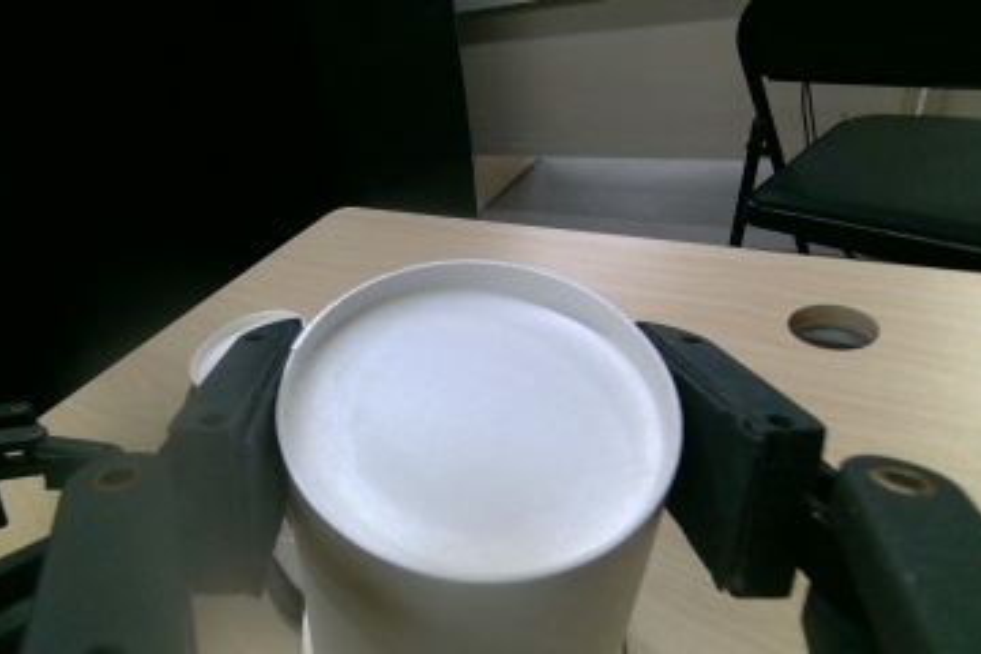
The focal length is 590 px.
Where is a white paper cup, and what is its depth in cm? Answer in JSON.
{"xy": [480, 426], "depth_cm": 8.0}
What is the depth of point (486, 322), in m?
0.091
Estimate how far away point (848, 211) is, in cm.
88.1
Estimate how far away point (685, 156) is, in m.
1.558
